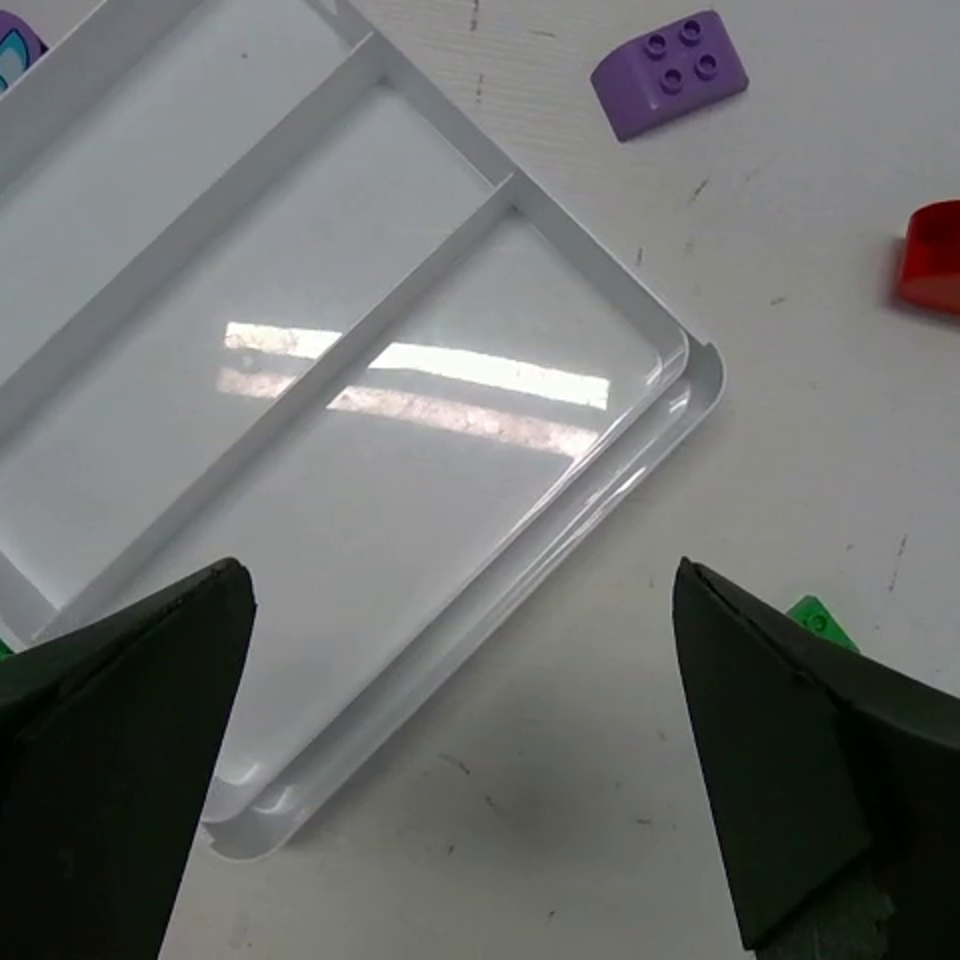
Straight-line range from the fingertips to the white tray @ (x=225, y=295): 23.6 centimetres.
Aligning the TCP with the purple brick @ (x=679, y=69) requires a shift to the right.
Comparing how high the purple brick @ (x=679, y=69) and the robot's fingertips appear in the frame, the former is higher.
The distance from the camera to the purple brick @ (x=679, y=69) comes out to 32.3 centimetres.
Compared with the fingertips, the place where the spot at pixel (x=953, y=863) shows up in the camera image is lower.
